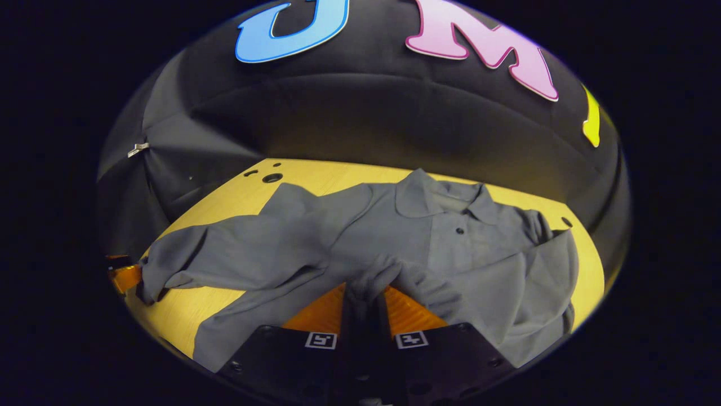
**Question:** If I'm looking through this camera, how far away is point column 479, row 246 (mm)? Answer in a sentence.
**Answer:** The distance between the lens and point column 479, row 246 is 231 millimetres.

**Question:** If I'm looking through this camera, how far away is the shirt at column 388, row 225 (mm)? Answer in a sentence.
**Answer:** The distance between the lens and the shirt at column 388, row 225 is 272 millimetres.

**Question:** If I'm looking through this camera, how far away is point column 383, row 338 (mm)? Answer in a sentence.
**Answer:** The distance between the lens and point column 383, row 338 is 65 millimetres.

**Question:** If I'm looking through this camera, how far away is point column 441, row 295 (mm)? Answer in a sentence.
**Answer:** The distance between the lens and point column 441, row 295 is 147 millimetres.

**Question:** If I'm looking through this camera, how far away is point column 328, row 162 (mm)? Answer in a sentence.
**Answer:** The distance between the lens and point column 328, row 162 is 454 millimetres.

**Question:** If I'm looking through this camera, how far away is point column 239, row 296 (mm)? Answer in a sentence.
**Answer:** The distance between the lens and point column 239, row 296 is 147 millimetres.

